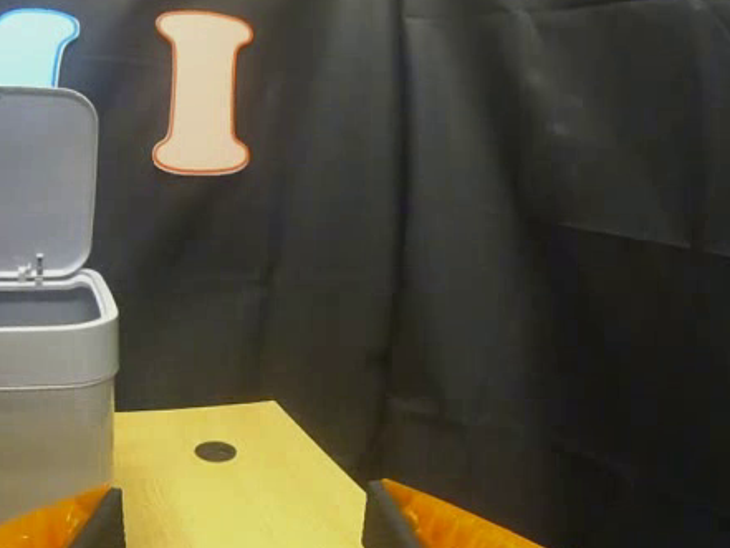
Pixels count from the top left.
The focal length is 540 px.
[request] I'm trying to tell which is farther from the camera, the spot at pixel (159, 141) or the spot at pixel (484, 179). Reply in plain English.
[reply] Of the two, the spot at pixel (159, 141) and the spot at pixel (484, 179), the farther is the spot at pixel (484, 179).
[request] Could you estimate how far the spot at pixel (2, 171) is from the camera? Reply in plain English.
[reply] The distance between the lens and the spot at pixel (2, 171) is 392 mm.
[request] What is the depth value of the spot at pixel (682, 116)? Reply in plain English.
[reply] The z-distance from the camera to the spot at pixel (682, 116) is 643 mm.
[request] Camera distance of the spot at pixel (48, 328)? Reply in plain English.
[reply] The spot at pixel (48, 328) appears at a camera distance of 278 mm.
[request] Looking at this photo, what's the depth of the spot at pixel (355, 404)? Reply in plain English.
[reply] The spot at pixel (355, 404) appears at a camera distance of 999 mm.
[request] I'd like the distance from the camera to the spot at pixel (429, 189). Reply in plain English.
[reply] The distance from the camera to the spot at pixel (429, 189) comes out to 911 mm.
